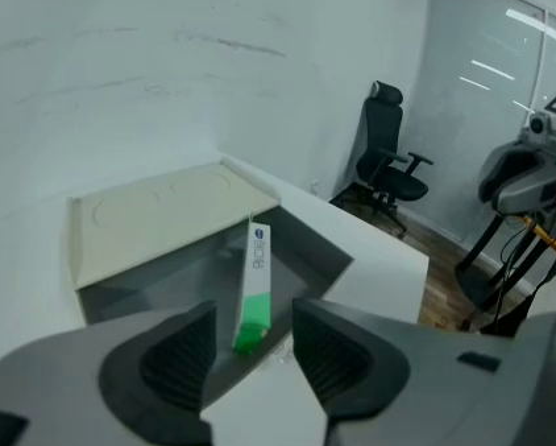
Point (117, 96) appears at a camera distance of 27.7 centimetres.
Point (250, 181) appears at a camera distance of 27.3 centimetres.
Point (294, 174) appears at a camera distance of 105.1 centimetres.
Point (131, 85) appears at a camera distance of 28.5 centimetres.
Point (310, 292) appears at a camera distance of 22.6 centimetres.
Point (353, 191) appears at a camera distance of 216.8 centimetres.
